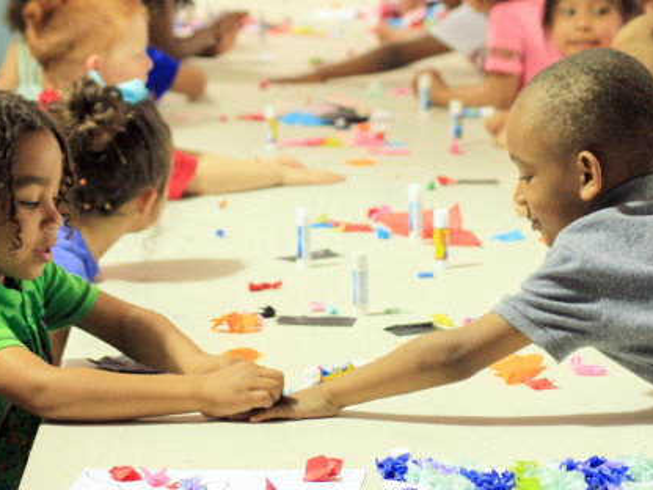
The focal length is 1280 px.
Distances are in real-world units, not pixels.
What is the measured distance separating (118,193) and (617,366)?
0.99m

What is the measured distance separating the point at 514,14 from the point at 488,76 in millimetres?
207

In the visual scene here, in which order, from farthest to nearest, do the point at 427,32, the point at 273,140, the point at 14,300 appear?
1. the point at 427,32
2. the point at 273,140
3. the point at 14,300

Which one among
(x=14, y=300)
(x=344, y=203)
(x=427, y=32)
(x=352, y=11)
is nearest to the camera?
(x=14, y=300)

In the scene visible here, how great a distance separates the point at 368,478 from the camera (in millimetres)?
1506

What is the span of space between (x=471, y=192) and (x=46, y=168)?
142 cm

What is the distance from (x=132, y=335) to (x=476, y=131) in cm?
198

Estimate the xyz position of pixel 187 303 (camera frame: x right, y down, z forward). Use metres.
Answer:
(-0.24, 0.10, 2.23)

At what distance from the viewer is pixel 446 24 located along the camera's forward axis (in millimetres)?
4705

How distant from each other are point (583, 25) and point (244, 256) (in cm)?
152

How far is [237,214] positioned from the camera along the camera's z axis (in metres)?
2.88

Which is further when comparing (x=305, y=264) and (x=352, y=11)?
(x=352, y=11)

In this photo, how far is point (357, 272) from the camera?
6.91 feet

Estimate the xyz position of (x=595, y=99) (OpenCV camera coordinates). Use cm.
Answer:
(34, -18, 161)

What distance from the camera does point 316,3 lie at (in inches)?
260

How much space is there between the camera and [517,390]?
5.83 ft

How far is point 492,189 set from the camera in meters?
3.02

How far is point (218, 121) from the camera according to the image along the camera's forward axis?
13.0 feet

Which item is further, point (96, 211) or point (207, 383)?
point (96, 211)

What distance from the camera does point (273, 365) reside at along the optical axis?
190 cm

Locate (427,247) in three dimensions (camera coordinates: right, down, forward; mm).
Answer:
(202, 5, 2541)

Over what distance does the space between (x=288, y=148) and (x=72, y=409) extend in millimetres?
1970

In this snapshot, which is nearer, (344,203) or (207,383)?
(207,383)
